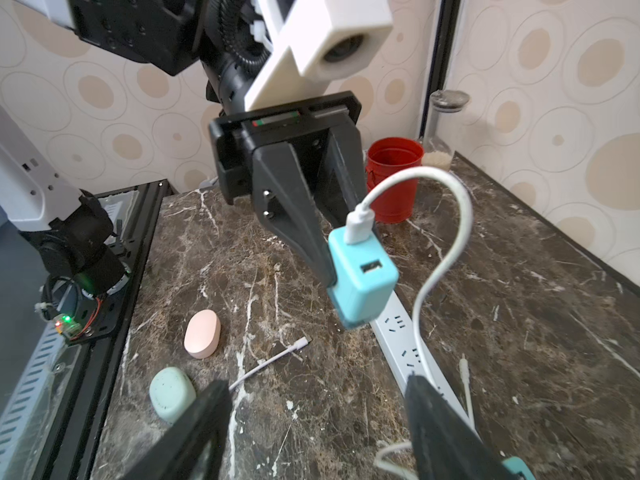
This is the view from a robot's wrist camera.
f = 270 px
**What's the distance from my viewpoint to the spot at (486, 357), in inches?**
Its depth is about 13.1 inches.

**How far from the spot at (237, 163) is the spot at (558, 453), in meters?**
approx 0.387 meters

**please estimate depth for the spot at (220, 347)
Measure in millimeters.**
That's 369 millimeters.

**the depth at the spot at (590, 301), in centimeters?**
The spot at (590, 301) sits about 37.2 centimeters away.

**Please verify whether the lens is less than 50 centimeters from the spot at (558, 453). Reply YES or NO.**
YES

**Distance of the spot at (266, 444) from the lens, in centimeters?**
Maybe 28.9 centimeters.

